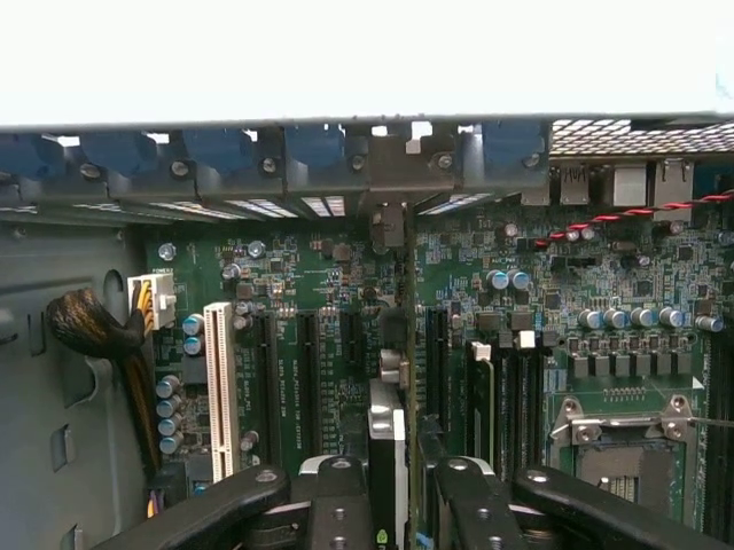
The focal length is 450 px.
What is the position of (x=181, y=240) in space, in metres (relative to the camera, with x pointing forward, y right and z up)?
(0.211, -0.086, 0.019)

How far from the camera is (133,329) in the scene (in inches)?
6.51

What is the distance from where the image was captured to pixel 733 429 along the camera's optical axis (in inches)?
8.91

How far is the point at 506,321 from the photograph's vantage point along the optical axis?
0.220 metres

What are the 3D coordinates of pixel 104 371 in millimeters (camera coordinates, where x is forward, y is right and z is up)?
(174, -101, -35)

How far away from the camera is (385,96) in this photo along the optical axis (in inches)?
2.52

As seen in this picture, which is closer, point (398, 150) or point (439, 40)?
point (439, 40)

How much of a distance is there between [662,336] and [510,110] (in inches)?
8.25

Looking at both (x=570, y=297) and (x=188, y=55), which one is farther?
(x=570, y=297)

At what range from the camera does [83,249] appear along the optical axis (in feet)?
0.571

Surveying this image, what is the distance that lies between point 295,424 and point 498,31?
19.6cm

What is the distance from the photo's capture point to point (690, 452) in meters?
0.227

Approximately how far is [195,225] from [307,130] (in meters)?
0.139

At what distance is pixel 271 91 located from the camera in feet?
0.207

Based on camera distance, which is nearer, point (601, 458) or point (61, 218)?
point (61, 218)

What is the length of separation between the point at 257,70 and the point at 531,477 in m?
0.094

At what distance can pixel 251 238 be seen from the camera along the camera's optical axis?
8.38 inches
